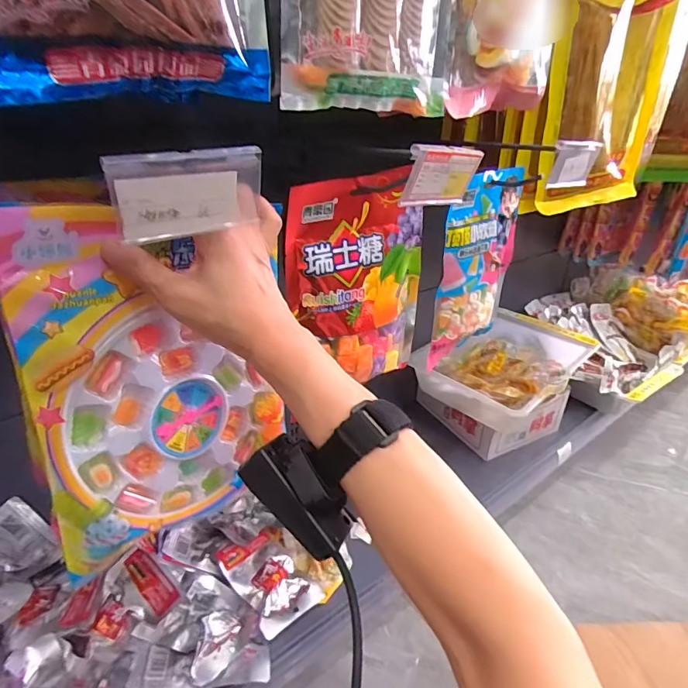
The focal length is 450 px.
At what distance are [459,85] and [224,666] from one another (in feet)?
2.305

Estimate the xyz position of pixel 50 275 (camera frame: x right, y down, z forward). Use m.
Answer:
(-0.168, -0.039, 0.257)

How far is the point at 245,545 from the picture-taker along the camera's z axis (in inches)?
26.18

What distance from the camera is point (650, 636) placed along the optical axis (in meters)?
0.519

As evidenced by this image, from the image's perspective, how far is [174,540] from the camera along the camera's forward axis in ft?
2.076

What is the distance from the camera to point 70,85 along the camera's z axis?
0.249m

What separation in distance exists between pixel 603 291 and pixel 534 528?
2.693ft

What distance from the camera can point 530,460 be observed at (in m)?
0.893

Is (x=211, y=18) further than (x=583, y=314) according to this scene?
No

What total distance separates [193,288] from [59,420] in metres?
0.116

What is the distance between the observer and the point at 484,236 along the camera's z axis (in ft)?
1.836

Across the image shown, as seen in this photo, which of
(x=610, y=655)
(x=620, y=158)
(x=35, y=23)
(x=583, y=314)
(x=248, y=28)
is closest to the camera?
(x=35, y=23)

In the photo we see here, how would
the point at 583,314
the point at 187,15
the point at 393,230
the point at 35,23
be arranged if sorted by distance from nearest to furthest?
the point at 35,23, the point at 187,15, the point at 393,230, the point at 583,314

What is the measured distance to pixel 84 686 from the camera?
19.22 inches

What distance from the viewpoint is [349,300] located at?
17.26 inches

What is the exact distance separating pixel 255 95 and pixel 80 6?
105 millimetres

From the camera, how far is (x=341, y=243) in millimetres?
421

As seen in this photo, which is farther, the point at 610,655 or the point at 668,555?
the point at 668,555

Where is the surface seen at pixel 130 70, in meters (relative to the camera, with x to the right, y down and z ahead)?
(-0.124, -0.159, 0.262)

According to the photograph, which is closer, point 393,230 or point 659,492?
point 393,230

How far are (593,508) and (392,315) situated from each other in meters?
0.776

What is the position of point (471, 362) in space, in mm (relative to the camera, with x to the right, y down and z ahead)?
(257, 37, 907)

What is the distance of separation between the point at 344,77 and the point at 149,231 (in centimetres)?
20.0
